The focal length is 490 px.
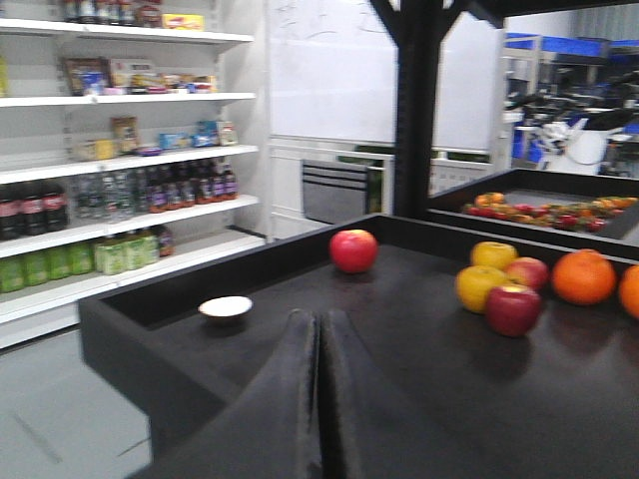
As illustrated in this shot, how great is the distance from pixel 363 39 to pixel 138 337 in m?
1.772

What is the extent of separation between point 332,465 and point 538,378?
65.0 centimetres

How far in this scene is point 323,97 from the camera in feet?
7.534

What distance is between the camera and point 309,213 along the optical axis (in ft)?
8.068

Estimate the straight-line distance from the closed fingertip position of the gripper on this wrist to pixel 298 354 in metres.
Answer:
0.029

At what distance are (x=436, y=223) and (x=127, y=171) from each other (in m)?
1.867

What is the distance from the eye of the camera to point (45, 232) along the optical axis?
2300 millimetres

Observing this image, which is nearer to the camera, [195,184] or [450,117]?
[450,117]

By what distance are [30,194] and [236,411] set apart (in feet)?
8.409

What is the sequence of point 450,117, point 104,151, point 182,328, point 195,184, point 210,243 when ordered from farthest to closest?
point 210,243, point 195,184, point 104,151, point 450,117, point 182,328

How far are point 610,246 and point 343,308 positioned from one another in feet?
1.797

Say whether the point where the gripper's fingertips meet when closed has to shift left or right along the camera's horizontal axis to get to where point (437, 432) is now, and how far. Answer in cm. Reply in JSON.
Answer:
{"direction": "right", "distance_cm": 1.7}

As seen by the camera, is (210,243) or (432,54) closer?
(432,54)

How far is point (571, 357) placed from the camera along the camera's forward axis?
697 mm

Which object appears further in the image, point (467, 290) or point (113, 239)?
point (113, 239)

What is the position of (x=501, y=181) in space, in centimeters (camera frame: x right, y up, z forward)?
(64.1, 15.5, 171.1)

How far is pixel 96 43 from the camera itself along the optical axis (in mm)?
2458

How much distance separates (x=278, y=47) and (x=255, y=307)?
1824 millimetres

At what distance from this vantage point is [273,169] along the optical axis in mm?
2690

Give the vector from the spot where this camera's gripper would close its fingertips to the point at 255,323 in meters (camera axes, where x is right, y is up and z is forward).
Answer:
(-0.099, -0.130, 0.682)

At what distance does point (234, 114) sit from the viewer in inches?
124.06

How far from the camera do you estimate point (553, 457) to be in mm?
508

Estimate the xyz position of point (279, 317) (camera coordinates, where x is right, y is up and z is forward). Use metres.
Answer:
(-0.062, -0.154, 0.822)

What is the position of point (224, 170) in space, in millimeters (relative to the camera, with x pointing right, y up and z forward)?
(-556, 336, 2981)

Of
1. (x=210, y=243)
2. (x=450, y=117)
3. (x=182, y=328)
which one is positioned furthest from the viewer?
(x=210, y=243)

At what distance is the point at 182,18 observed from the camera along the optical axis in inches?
99.52

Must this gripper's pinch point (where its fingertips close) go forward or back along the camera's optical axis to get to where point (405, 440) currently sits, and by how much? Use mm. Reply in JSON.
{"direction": "back", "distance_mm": 54}
